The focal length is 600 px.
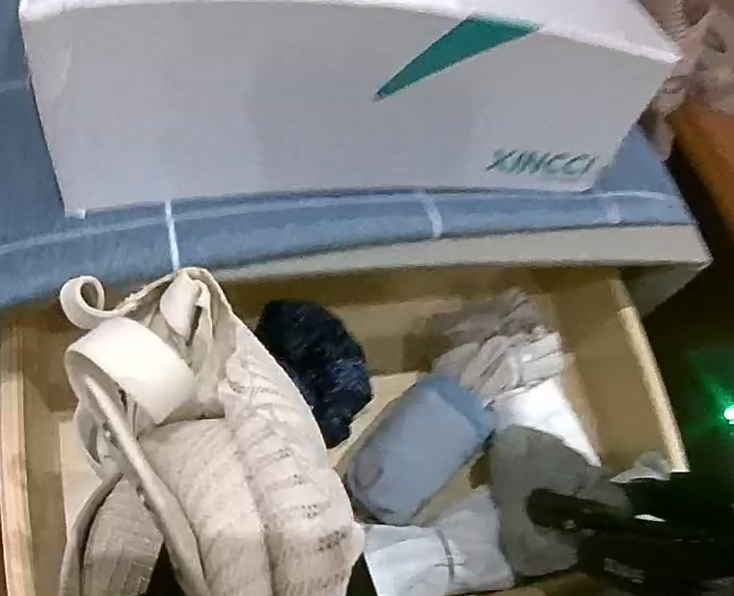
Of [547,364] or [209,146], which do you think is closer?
[209,146]

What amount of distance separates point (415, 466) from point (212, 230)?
181 millimetres

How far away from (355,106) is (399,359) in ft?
0.716

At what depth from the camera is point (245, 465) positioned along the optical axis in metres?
0.103

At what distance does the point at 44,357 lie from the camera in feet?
1.087

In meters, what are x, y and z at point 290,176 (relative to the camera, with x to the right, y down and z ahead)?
(-0.034, -0.058, 0.276)

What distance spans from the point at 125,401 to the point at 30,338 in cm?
24.4

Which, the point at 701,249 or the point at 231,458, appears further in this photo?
the point at 701,249

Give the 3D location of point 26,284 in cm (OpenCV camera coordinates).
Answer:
(-14.4, -1.0, 22.5)

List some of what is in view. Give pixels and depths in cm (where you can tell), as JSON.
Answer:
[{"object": "open wooden drawer", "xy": [24, 460], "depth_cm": 25.6}, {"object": "cream lace bra", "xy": [231, 499]}, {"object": "white shoe box", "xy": [318, 65], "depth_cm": 22.2}]

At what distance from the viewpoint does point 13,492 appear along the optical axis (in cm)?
24.3

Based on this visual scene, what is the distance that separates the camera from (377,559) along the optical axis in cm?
27.7

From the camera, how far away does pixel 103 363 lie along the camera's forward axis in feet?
0.342

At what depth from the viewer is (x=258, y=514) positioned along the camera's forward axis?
98 millimetres

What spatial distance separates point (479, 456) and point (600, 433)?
0.127m

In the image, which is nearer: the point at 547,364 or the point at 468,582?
the point at 468,582

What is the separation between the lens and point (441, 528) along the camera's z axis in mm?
318

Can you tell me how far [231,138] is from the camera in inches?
9.68
